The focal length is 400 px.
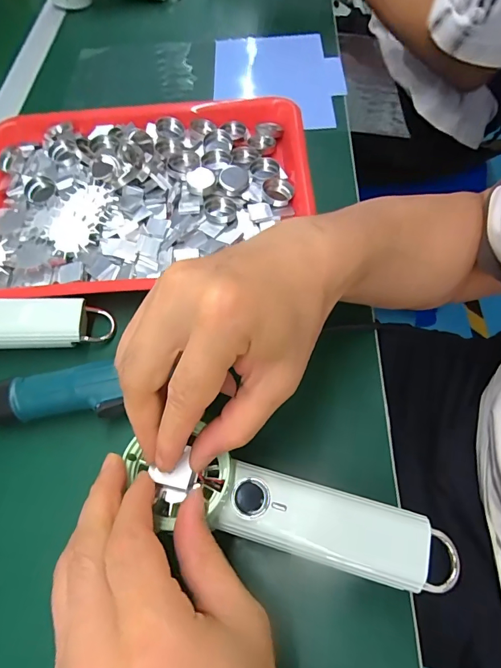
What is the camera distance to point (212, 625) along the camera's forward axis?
142 mm

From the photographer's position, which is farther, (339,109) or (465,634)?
(339,109)

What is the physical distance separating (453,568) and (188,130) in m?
0.457

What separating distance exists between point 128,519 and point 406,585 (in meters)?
0.150

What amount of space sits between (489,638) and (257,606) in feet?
1.001

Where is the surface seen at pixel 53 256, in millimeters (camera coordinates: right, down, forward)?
(-170, -64, 346)

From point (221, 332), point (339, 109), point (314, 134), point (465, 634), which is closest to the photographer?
point (221, 332)

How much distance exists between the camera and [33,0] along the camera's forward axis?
1.465m

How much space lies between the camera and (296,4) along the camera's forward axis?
0.693m

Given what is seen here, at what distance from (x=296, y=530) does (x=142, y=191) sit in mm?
332

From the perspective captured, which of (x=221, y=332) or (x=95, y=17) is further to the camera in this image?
(x=95, y=17)

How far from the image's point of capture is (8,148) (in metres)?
0.427

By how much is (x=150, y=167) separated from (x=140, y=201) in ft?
0.105

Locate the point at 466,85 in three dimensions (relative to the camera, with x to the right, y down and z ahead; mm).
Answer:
(290, -332, 568)

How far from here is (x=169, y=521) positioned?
0.680 ft

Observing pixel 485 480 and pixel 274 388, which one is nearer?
pixel 274 388

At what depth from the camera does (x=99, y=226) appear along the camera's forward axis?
361 mm

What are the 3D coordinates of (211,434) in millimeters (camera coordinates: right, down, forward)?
(-21, 54, 203)

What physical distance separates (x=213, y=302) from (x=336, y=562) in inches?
6.18

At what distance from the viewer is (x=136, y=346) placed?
0.186 m

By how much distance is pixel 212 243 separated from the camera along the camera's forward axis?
14.25 inches

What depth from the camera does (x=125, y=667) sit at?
0.124m

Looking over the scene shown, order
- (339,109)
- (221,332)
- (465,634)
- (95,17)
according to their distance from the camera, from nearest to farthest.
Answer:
(221,332)
(465,634)
(339,109)
(95,17)
